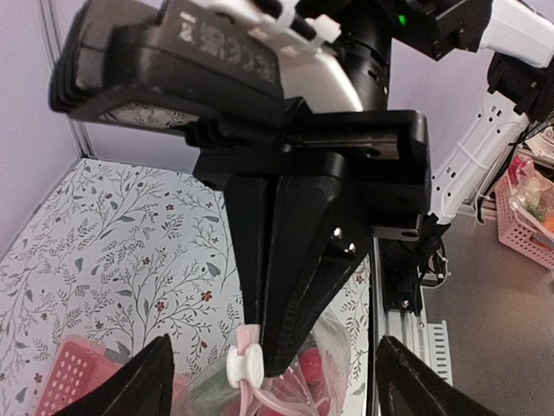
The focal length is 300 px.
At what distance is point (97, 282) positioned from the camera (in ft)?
1.400

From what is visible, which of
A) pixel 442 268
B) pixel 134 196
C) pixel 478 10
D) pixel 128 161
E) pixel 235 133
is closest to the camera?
pixel 235 133

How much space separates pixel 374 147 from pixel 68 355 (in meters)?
0.401

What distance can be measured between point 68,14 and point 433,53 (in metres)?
0.686

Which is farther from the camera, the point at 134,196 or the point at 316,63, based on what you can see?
the point at 134,196

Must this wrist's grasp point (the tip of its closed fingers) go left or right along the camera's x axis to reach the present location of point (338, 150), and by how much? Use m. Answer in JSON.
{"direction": "right", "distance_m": 0.023}

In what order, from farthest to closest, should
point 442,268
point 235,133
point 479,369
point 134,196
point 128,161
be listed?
point 128,161 → point 134,196 → point 442,268 → point 479,369 → point 235,133

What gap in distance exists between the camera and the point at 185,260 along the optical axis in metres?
0.477

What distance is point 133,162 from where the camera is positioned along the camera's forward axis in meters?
0.697

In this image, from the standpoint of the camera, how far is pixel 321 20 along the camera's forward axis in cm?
6.6

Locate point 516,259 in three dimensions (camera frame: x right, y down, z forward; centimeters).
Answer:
(55.1, 12.6, 50.8)

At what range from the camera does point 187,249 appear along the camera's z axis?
0.492 m

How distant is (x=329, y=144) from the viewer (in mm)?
103

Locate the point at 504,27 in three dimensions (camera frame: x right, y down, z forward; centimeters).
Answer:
(18.5, -14.2, 15.7)

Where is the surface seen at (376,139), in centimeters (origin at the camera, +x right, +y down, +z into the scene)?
(3.5, -2.2, 9.5)

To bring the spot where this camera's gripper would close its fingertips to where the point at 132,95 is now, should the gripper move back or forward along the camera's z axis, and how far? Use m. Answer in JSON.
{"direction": "back", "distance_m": 0.050}

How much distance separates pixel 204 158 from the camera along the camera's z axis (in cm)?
12.8

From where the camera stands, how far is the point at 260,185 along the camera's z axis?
10.7cm

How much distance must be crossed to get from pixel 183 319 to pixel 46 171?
507mm

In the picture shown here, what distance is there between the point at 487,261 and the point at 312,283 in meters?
0.581

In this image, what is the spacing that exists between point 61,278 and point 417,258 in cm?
61.0

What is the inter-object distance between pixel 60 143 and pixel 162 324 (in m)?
0.535

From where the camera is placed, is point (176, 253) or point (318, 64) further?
point (176, 253)

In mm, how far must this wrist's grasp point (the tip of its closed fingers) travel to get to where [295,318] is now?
16

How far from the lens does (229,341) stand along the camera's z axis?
0.387m

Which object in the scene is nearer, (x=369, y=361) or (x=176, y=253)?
(x=369, y=361)

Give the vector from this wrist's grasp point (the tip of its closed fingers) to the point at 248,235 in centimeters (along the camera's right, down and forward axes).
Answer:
(-1.0, -4.0, 1.4)
